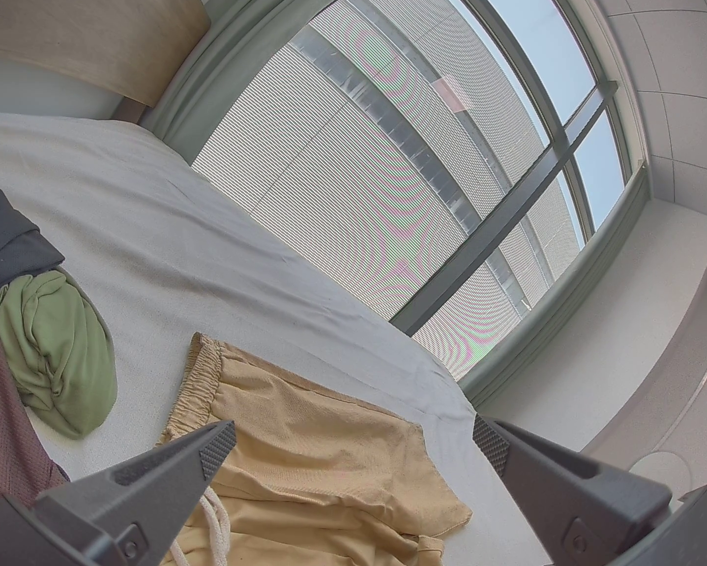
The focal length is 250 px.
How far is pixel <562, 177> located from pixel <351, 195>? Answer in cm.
152.3 cm

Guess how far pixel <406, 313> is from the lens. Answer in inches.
58.9 in

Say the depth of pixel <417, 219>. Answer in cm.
131.7 cm

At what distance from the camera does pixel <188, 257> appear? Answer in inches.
15.0 in

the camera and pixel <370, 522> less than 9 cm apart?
no

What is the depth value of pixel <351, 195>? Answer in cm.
117.3 cm

